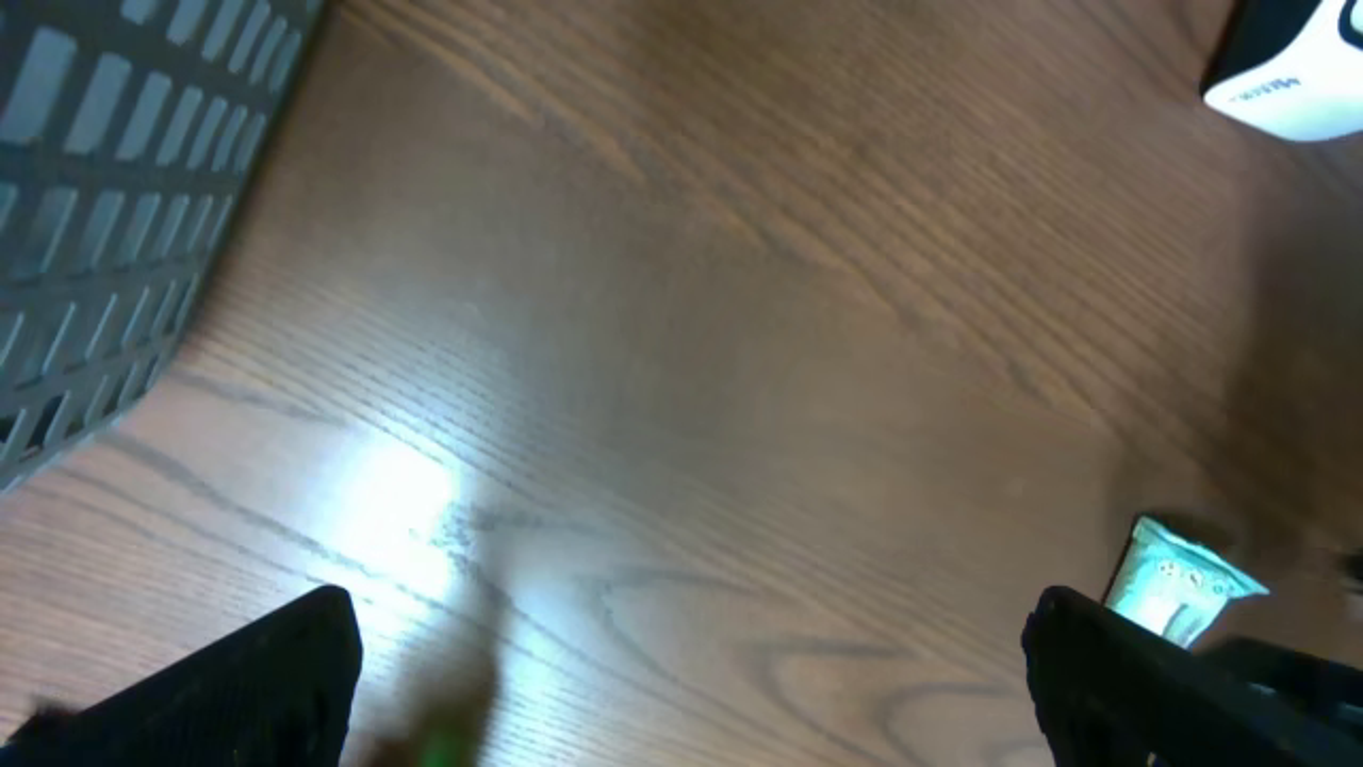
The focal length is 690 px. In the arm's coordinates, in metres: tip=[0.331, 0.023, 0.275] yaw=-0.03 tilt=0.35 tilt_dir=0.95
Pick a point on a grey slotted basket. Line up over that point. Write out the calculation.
Grey slotted basket: at (143, 82)
Spot straight below the gripper: (578, 358)
Error right in the picture ≈ -0.126 m
Error up in the picture ≈ 0.098 m
Picture right, in the arm's axes = (cos(yaw), sin(yaw)) = (cos(-0.03), sin(-0.03)) = (1.000, -0.030)
Picture up, in the arm's axes = (-sin(yaw), cos(yaw)) = (0.030, 1.000)
Move = error right × picture right + error up × picture up = -0.126 × (1.000, -0.030) + 0.098 × (0.030, 1.000) = (-0.123, 0.102) m
Target = tip + move = (0.331, 0.023) + (-0.123, 0.102) = (0.208, 0.125) m
Length of the move = √((-0.123)² + 0.102²) = 0.160 m
Lined up to begin with (within 0.02 m)? 0.160 ≥ 0.02, so no
